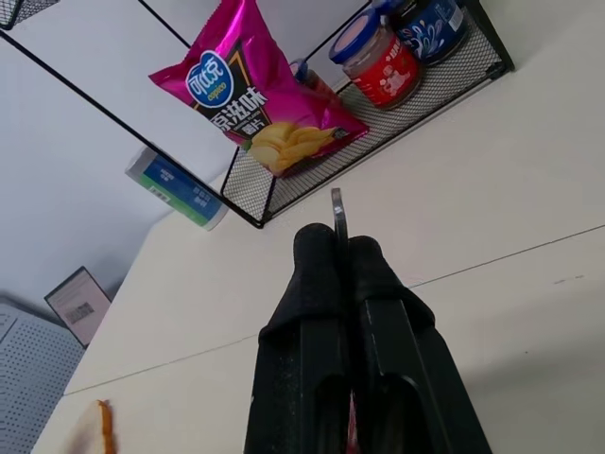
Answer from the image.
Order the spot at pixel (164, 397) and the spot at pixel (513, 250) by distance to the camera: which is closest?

the spot at pixel (513, 250)

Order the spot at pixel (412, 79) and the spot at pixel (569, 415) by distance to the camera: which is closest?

the spot at pixel (569, 415)

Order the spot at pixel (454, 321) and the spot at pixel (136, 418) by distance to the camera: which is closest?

the spot at pixel (454, 321)

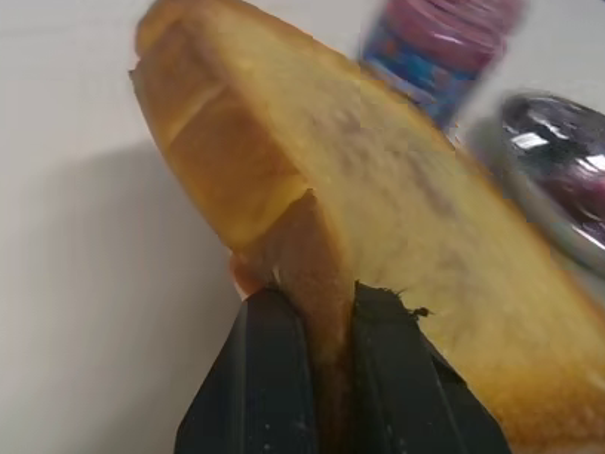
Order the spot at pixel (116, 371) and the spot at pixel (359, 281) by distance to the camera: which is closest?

the spot at pixel (359, 281)

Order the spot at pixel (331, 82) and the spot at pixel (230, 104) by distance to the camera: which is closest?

the spot at pixel (230, 104)

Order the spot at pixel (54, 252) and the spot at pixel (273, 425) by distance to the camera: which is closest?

the spot at pixel (273, 425)

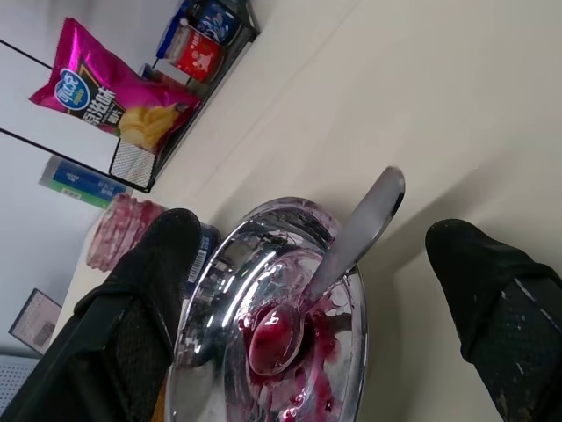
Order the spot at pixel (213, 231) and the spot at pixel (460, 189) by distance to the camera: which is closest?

the spot at pixel (460, 189)

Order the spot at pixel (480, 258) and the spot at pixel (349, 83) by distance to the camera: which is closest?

the spot at pixel (480, 258)

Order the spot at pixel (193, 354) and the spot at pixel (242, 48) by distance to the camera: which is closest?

the spot at pixel (193, 354)

